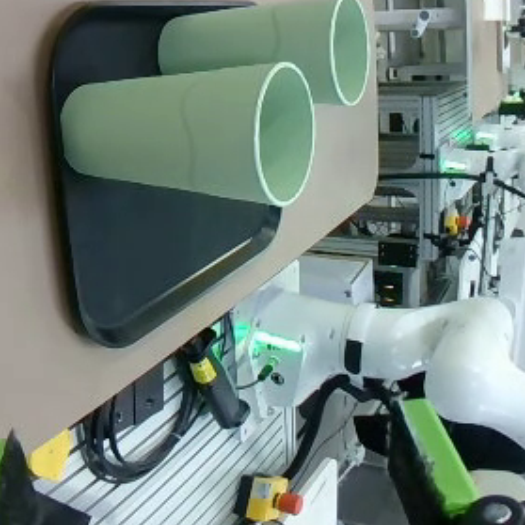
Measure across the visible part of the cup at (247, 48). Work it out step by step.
True size ≈ 17.1 cm
Endpoints: (159, 48), (369, 48)
Apparent size = 369 − 159 = 210 px
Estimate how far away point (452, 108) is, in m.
2.758
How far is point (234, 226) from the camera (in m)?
0.681
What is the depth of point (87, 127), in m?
0.444
